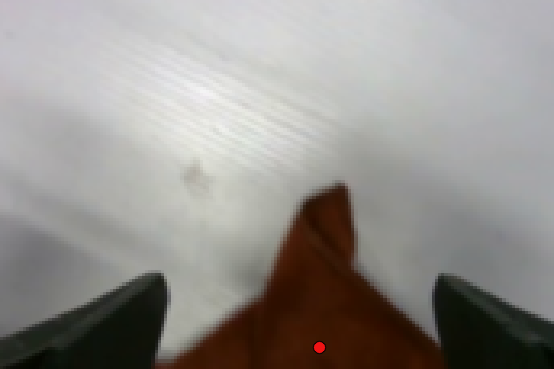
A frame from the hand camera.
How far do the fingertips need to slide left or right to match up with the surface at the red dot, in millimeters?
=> right: 12 mm
